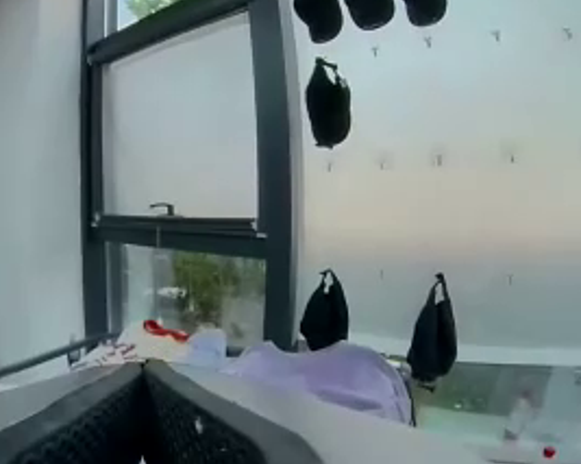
Query: What's farther from the viewpoint: point column 44, row 179 or point column 431, row 64?
Result: point column 44, row 179
Query: Please verify whether the lens is less than 56 centimeters from point column 81, row 103.
Result: no
Query: Point column 44, row 179 is how far from point column 431, row 64? Use cm. Number only.
Result: 143.7
Query: Now find how far point column 203, row 53 is from point column 425, row 319. Use cm. Number only.
Result: 110.1
